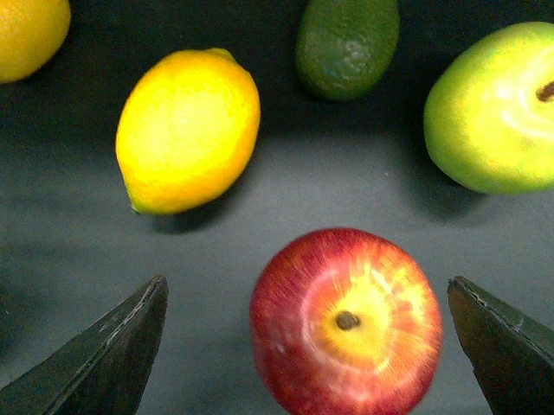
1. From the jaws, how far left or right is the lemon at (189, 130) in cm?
5 centimetres to the left
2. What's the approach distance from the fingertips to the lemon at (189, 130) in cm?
7 centimetres
